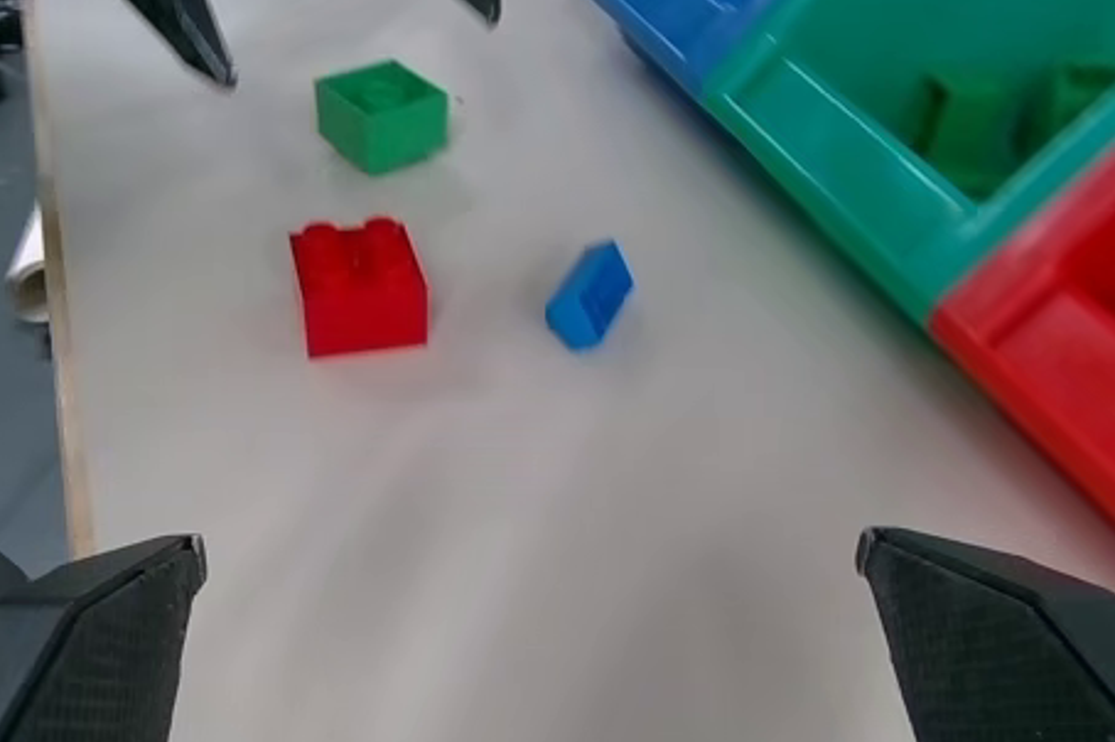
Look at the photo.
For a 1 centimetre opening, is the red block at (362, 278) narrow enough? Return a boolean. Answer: false
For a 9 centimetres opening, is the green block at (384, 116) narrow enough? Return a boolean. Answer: true
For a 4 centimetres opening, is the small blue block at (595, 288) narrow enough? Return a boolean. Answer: true
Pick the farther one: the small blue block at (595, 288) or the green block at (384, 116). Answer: the green block
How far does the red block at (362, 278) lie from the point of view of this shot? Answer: 24.0 centimetres
